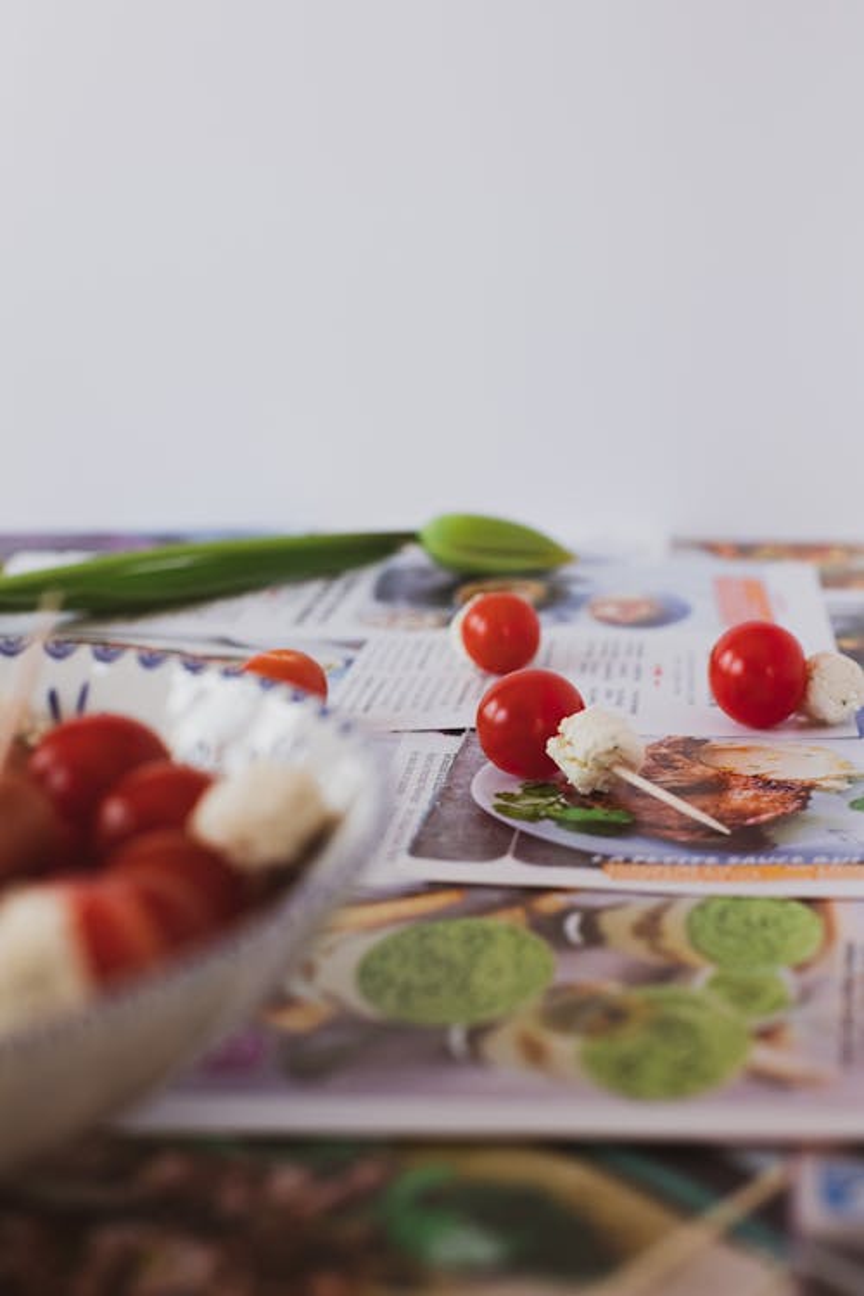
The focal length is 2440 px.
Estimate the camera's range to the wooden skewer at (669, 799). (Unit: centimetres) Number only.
57.3
